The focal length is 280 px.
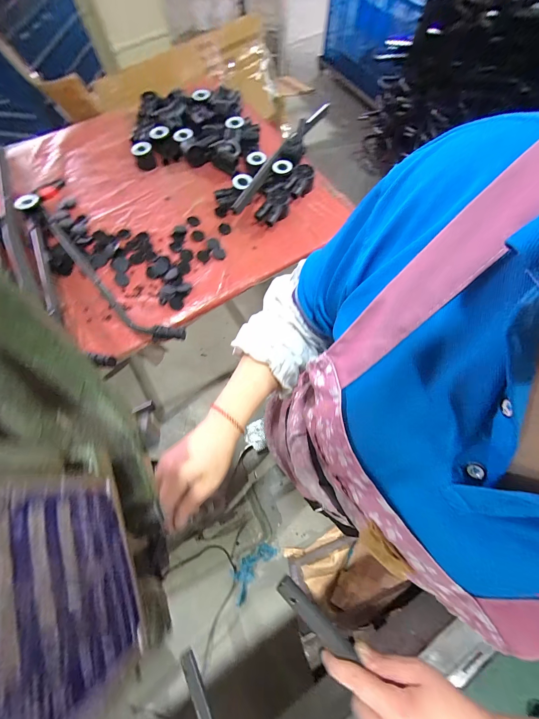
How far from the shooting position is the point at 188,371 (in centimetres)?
147.7

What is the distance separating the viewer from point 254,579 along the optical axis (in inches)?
44.89

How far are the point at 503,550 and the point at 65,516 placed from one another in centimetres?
24.5

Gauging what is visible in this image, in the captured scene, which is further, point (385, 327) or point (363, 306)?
point (363, 306)

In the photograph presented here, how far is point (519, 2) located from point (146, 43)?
5.279ft

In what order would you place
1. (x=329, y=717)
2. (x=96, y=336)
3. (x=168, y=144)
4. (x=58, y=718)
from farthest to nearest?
(x=168, y=144), (x=96, y=336), (x=329, y=717), (x=58, y=718)

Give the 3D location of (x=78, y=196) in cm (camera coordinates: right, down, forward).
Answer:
(-53.7, -45.7, 78.3)

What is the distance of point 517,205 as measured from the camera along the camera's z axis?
0.15 metres

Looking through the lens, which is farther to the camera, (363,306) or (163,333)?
(163,333)

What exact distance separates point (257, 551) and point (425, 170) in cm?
133.1

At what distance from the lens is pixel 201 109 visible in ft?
2.81

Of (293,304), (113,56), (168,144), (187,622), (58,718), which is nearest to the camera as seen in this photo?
(58,718)

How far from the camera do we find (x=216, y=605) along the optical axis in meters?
1.08

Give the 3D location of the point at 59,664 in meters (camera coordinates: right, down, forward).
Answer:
(-0.061, 0.089, 0.082)

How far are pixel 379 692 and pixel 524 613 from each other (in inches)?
6.64

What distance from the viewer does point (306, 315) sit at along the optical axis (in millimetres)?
346

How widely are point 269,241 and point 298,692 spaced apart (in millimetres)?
1394

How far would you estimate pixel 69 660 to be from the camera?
0.09 m

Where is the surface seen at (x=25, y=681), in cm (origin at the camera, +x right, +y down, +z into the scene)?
(-6.2, 8.2, 7.1)

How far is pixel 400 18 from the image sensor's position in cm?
181.5

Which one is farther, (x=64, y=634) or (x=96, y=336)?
(x=96, y=336)

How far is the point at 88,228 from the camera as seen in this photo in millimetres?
752

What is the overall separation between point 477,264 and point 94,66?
8.944ft
